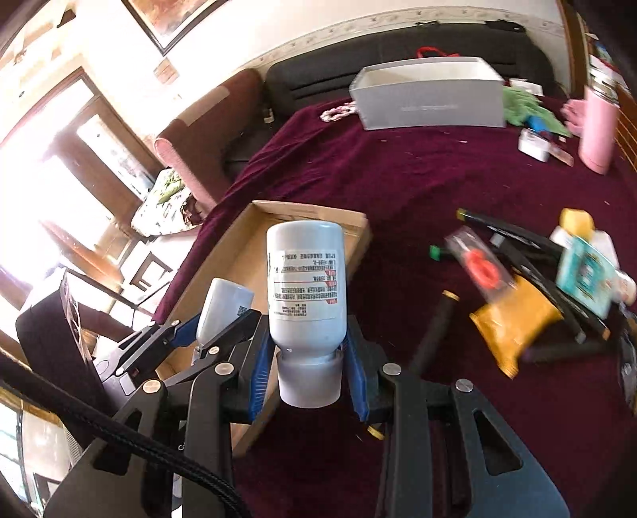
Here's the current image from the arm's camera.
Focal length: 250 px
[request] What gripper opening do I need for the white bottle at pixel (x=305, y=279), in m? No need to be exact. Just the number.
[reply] 0.03
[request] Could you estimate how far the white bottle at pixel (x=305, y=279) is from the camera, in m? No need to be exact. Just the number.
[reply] 0.09
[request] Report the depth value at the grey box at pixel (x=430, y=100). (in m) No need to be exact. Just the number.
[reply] 0.31
